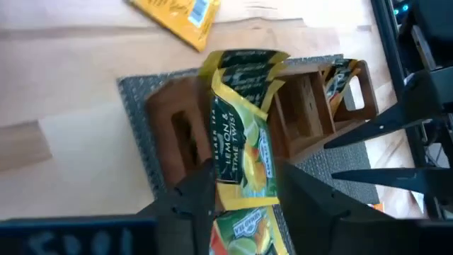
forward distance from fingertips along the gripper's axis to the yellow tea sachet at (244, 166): 1.0 centimeters
